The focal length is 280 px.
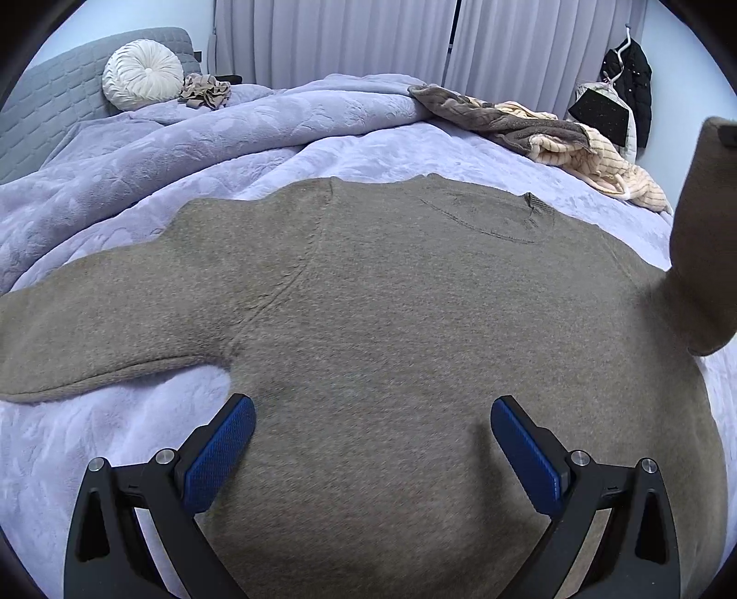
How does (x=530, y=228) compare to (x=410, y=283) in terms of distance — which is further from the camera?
(x=530, y=228)

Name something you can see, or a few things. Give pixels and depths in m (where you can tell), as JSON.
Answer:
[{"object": "brown knit sweater", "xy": [392, 299], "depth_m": 0.166}, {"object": "lavender bed cover", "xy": [115, 437]}]

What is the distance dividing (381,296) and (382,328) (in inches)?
0.93

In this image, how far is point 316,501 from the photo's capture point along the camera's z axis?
9.1 centimetres

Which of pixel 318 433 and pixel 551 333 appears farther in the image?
pixel 551 333

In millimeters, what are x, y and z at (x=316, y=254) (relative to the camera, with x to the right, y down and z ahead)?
(-35, -40, 183)

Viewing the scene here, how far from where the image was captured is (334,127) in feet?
1.16

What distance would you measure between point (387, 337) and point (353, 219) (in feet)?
0.36

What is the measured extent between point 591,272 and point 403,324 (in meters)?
0.21

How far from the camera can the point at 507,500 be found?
0.09 metres

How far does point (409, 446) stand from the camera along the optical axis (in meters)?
0.11

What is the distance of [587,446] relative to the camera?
0.11 m

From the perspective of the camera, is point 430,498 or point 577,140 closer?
point 430,498

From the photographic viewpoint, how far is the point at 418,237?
0.21m

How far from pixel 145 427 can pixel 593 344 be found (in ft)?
0.91

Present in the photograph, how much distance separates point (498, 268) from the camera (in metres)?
0.20

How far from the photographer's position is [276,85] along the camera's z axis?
1242 mm

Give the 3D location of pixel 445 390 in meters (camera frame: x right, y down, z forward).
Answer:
(0.036, 0.036, 0.129)
